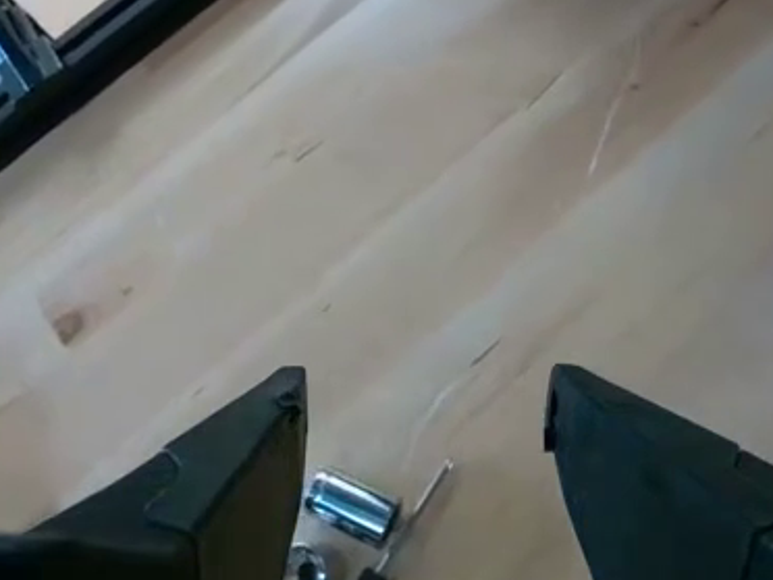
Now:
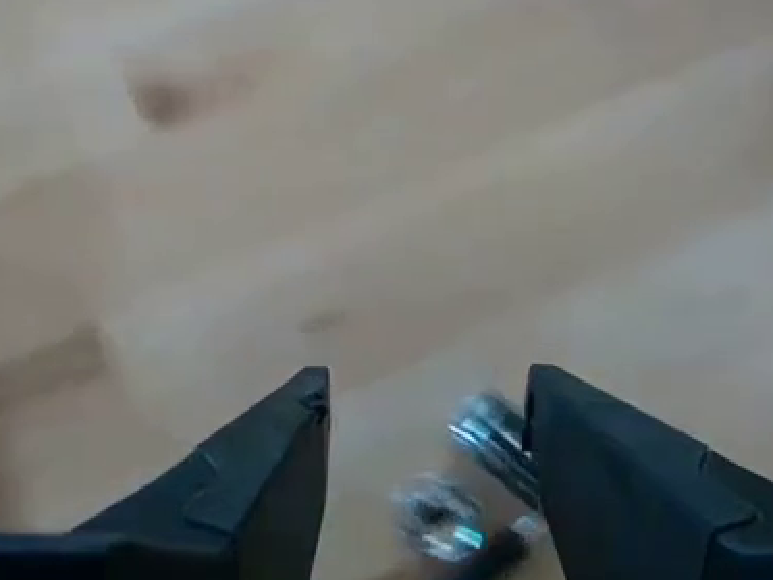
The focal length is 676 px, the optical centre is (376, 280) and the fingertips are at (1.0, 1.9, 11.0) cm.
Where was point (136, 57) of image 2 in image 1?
[51, 293]
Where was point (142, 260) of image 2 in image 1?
[79, 445]
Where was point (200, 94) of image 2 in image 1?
[100, 308]
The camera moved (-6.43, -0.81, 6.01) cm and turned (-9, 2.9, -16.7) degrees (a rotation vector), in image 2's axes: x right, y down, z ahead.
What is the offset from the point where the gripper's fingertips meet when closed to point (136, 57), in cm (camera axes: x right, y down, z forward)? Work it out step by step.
Match in image 1: (51, 293)
Lens distortion: small
Corrected for the turn = (51, 293) rotated by (9, -2.9, 16.7) degrees = (27, 82)
Parallax in x = 27 − 136 = -109 px
Pixels from centre = 27 − 376 = -349 px
Depth = (focal length × move right − pixels from centre × move ahead) ÷ parallax = (676 × (-6.43) − (-349) × 6.01) ÷ (-109) = (-4346.68 − (-2097.49)) ÷ (-109) = -2249.19 ÷ (-109) = 20.6 cm
Right of the camera = (x − centre x) × depth ÷ focal length = (136 − 376) × 20.6 ÷ 676 = -7.3 cm
Down from the camera = (y − centre y) × depth ÷ focal length = (57 − 280) × 20.6 ÷ 676 = -6.8 cm
Offset = (right, down, depth) − fingertips = (-7.3, -6.8, 20.6) − (1.0, 1.9, 11.0) = (-8.3, -8.7, 9.6) cm
Is that point where the fingertips would close? no
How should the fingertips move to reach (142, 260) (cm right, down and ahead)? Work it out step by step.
Match in image 1: (79, 445)
Lens distortion: small
Corrected for the turn = (79, 445) rotated by (9, -2.9, 16.7) degrees = (22, 243)
Parallax in x = 22 − 142 = -120 px
Pixels from centre = 22 − 376 = -354 px
Depth = (focal length × move right − pixels from centre × move ahead) ÷ parallax = (676 × (-6.43) − (-354) × 6.01) ÷ (-120) = (-4346.68 − (-2127.54)) ÷ (-120) = -2219.14 ÷ (-120) = 18.5 cm
Right of the camera = (x − centre x) × depth ÷ focal length = (142 − 376) × 18.5 ÷ 676 = -6.4 cm
Down from the camera = (y − centre y) × depth ÷ focal length = (260 − 280) × 18.5 ÷ 676 = -0.5 cm
Offset = (right, down, depth) − fingertips = (-6.4, -0.5, 18.5) − (1.0, 1.9, 11.0) = (-7.4, -2.4, 7.5) cm
Is that point where the fingertips would close? no
